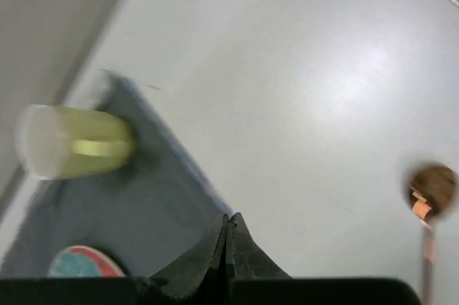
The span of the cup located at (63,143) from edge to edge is 7.5 centimetres.
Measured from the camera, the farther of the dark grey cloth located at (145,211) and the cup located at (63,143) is the dark grey cloth.
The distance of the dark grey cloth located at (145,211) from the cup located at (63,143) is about 14.0 centimetres.
